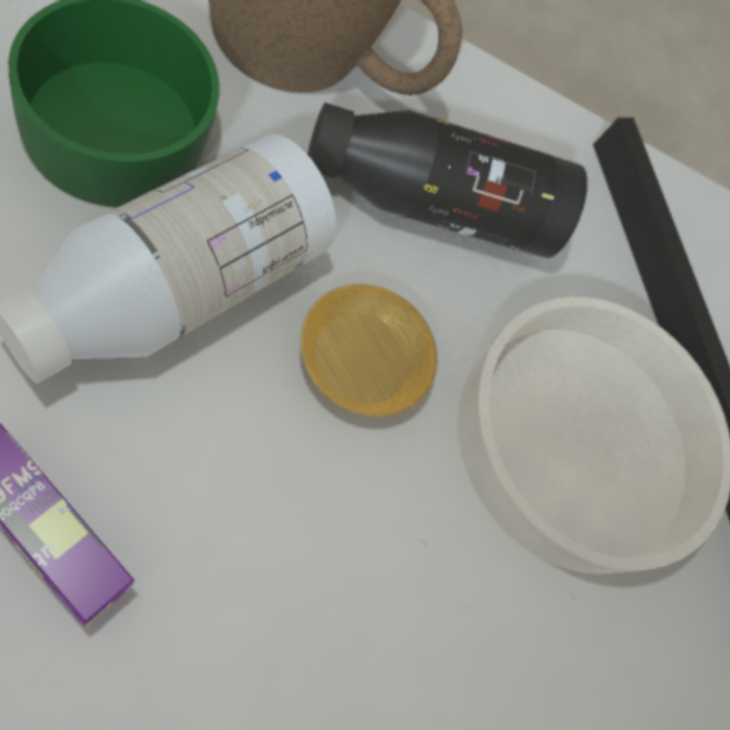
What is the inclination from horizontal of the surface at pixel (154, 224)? 11 degrees
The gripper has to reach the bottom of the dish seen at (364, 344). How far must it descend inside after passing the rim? 1.0 centimetres
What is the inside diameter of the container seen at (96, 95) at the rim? 7.5 centimetres
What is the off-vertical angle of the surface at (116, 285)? 58 degrees
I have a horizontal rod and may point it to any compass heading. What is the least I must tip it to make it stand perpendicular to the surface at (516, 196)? 51 degrees
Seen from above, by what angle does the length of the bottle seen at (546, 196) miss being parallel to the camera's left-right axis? 7 degrees
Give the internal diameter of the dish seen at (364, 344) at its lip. 5.7 centimetres
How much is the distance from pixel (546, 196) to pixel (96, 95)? 20.2 centimetres
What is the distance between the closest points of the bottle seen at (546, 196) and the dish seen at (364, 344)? 3.8 centimetres
